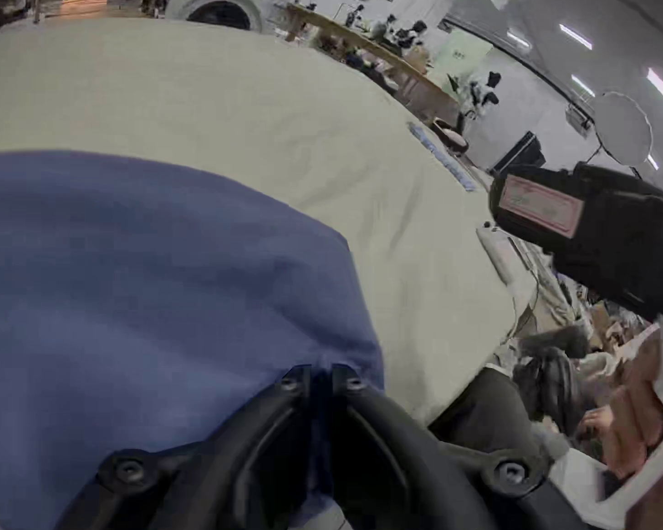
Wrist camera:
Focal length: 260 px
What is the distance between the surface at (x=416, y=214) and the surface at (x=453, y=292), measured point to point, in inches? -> Looks like 4.4 inches.
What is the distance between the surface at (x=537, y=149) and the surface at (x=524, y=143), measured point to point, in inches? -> Looks like 11.1 inches.
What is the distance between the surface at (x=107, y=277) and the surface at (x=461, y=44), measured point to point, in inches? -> Looks like 228.0 inches.
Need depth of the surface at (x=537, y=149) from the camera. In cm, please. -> The surface at (x=537, y=149) sits about 342.1 centimetres away.
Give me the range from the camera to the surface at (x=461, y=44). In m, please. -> The camera is 3.273 metres from the surface at (x=461, y=44).
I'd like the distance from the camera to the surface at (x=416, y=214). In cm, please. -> Roughly 32.2 centimetres from the viewpoint.
